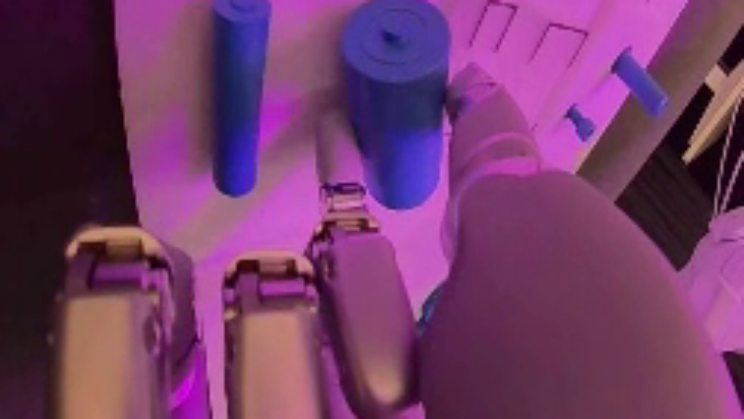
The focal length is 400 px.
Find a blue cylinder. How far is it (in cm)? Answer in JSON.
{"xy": [397, 45], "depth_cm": 10.9}
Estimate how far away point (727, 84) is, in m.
1.349
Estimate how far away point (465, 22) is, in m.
0.137
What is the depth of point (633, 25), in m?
0.244
